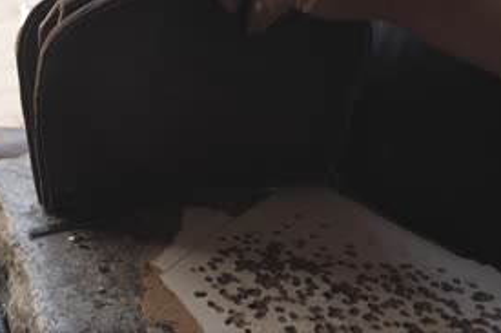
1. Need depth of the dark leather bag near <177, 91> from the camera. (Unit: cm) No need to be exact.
approx. 88 cm
